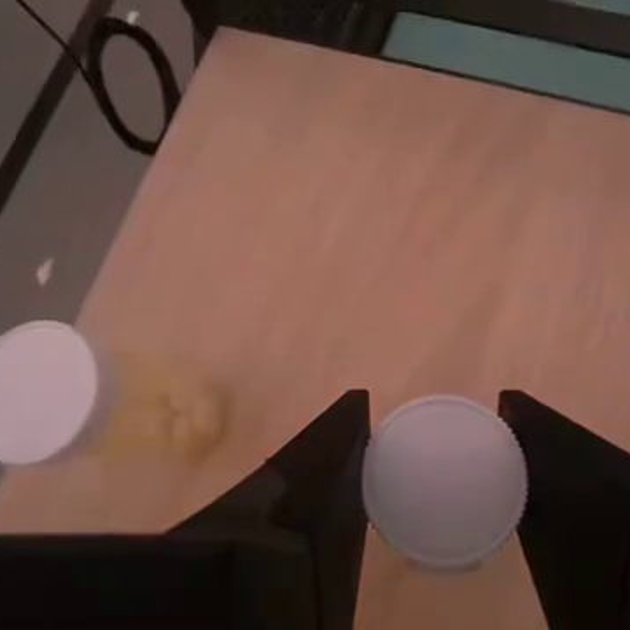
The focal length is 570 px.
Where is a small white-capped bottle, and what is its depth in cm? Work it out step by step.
Location: (445, 482)
Edge pixels: (445, 396), (445, 569)
Size in pixels = 569 − 396 = 173 px
Physical size ≈ 2.5 cm
Depth = focal length × physical size ÷ size in pixels = 570 × 2.5 ÷ 173 = 8.2 cm
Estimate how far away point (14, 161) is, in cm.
149.3
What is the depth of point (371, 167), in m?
0.17
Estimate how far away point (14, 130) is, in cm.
151.8
